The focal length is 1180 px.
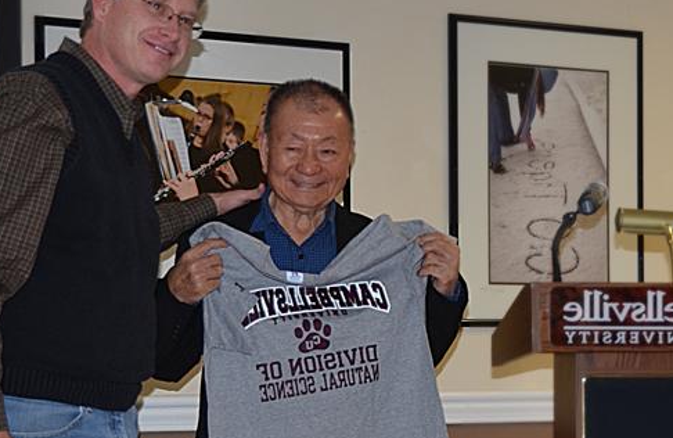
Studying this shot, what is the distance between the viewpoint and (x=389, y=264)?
239 cm

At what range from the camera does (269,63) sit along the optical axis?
3.38 meters

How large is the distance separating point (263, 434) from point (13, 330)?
2.03 feet

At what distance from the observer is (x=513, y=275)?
364 centimetres

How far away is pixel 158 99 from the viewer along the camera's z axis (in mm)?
3245

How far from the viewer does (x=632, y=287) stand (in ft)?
7.27

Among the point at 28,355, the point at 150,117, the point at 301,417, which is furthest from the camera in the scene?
the point at 150,117

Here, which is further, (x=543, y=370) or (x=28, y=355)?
(x=543, y=370)

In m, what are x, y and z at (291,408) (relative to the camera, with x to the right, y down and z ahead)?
(-0.09, 0.37, 2.29)

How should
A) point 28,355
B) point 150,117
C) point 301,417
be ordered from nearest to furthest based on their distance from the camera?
point 28,355 < point 301,417 < point 150,117

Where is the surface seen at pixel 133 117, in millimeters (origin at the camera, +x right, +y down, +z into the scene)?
(-356, -179, 2081)

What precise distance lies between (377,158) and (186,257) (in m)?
1.30

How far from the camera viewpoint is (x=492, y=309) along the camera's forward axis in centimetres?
361

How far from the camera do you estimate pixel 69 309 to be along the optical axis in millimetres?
1854

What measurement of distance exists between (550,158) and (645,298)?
1.50 meters

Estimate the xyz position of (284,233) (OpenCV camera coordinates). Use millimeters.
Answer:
(-107, 30, 2442)

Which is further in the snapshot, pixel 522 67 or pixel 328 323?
pixel 522 67

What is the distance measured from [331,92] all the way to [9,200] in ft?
2.86

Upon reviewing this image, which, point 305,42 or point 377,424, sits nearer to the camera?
point 377,424

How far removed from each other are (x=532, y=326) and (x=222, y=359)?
0.60 metres

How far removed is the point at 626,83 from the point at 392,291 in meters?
1.72

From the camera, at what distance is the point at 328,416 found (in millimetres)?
2299

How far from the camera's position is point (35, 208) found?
178 centimetres
